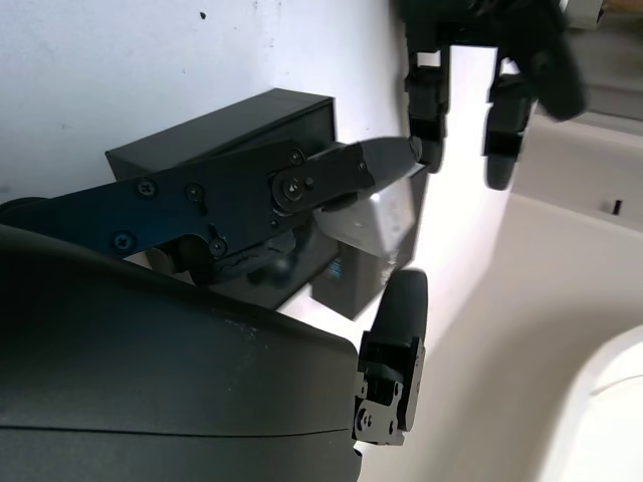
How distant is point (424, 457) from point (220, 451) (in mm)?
709

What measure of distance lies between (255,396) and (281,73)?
6.57 inches

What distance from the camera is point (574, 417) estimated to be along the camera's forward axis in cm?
67.3

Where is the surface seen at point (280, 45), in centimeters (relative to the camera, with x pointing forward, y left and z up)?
(18.8, 2.3, 9.4)

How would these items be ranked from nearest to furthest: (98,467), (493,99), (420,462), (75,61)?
(98,467)
(75,61)
(493,99)
(420,462)

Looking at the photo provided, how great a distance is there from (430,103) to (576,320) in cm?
78.3

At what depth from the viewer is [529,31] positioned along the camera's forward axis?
17.8cm

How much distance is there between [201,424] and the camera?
0.207 ft

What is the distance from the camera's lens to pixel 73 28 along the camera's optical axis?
0.397 feet

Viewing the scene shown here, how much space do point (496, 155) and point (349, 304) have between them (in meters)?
0.149

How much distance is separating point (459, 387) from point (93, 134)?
0.769 meters

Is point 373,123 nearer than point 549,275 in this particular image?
Yes

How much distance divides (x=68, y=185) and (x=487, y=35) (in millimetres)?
229

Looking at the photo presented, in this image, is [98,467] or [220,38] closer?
[98,467]

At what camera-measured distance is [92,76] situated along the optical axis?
130 millimetres

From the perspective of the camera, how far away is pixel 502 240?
98.8cm

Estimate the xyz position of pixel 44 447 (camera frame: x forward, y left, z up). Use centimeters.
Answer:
(4.7, 3.4, -2.5)

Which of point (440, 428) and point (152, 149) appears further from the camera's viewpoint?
point (440, 428)

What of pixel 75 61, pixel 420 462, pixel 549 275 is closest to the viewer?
pixel 75 61

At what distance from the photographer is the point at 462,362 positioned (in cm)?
78.7

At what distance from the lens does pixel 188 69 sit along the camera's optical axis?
0.511 feet

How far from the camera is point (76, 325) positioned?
0.050 meters

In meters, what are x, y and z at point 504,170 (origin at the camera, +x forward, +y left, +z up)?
(0.284, -0.127, 0.052)
